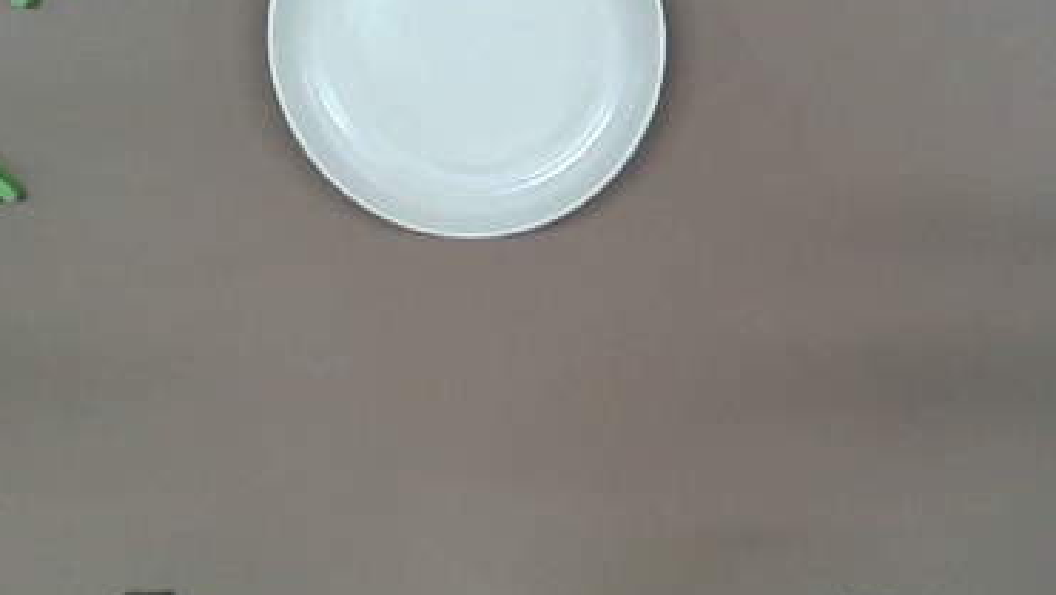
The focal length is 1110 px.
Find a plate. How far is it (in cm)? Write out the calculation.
Location: (471, 41)
Endpoints: (268, 39), (664, 39)
Size in the image = 664 − 268 = 396 px
Actual size ≈ 19.8 cm
Depth = focal length × actual size / size in the image = 1110 × 19.8 / 396 = 55.5 cm
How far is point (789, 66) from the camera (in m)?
0.581
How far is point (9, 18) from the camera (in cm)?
56.8
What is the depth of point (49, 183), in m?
0.591
